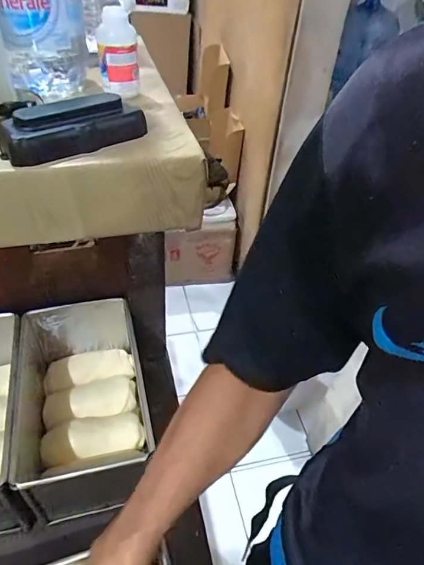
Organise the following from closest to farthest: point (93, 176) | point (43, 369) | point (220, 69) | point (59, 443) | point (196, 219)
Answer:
point (93, 176) < point (196, 219) < point (59, 443) < point (43, 369) < point (220, 69)

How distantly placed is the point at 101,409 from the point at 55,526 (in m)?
0.155

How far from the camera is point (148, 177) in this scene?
31.5cm

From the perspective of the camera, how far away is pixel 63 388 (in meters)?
0.631

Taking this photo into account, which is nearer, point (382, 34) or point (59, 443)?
point (59, 443)

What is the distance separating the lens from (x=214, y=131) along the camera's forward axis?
5.228 ft

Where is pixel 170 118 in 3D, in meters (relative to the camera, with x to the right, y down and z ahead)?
(-0.036, -0.145, 0.369)

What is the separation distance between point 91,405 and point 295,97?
1.066 m

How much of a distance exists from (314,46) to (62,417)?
3.739ft

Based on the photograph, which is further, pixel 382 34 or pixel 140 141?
pixel 382 34

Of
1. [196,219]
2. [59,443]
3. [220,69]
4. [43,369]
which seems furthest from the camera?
[220,69]

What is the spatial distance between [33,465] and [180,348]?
1.109 metres

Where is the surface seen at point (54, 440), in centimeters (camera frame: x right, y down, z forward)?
(-21.7, 21.6, 57.0)

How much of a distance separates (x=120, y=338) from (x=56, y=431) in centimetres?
16.9

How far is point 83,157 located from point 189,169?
0.257ft

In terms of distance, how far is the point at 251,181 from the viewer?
1.704 metres

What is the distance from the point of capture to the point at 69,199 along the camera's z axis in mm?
310

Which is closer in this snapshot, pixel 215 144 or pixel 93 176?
pixel 93 176

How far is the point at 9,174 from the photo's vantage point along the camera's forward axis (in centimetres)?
28.6

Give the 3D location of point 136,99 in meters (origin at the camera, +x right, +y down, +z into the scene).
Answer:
(-0.074, -0.179, 0.407)

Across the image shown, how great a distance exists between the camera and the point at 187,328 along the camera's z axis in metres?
1.724

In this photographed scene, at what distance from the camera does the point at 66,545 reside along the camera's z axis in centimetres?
52.4

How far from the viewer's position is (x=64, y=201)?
31.0cm
